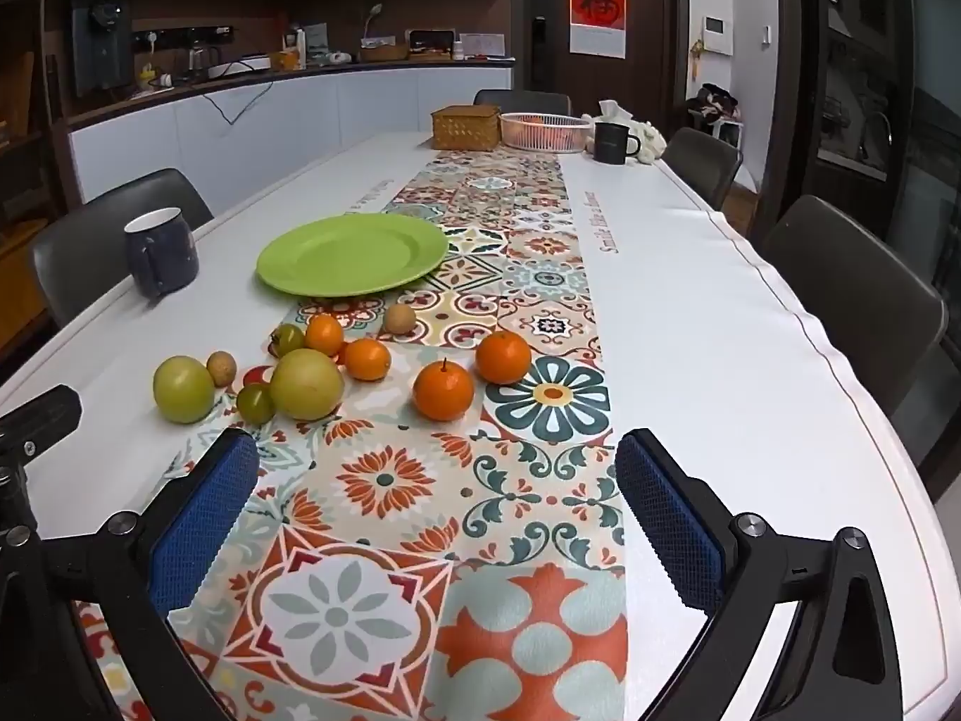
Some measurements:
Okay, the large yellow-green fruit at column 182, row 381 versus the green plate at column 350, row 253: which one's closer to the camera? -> I'd say the large yellow-green fruit.
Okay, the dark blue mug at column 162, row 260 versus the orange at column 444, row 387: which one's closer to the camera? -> I'd say the orange.
